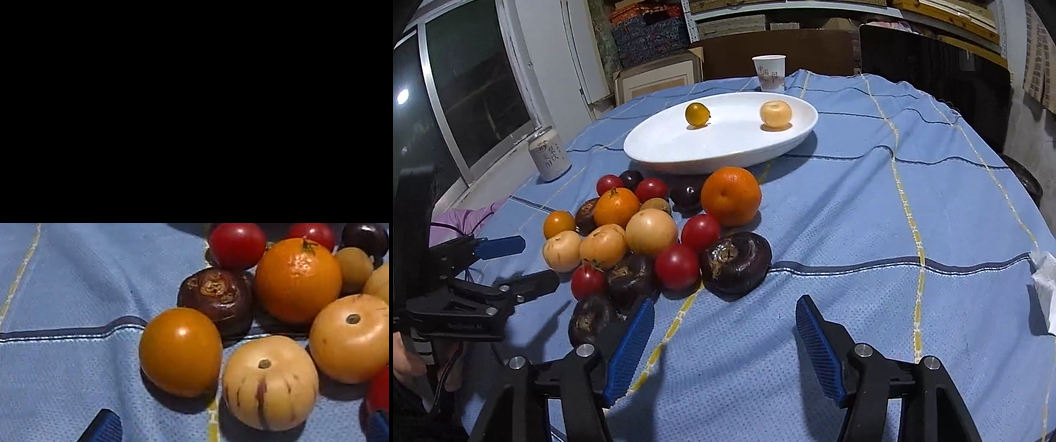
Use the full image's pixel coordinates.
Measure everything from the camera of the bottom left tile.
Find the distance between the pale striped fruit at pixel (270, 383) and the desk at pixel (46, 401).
0.12 meters
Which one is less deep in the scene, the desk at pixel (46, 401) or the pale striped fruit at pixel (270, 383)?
the pale striped fruit
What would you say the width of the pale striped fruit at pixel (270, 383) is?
0.04 meters
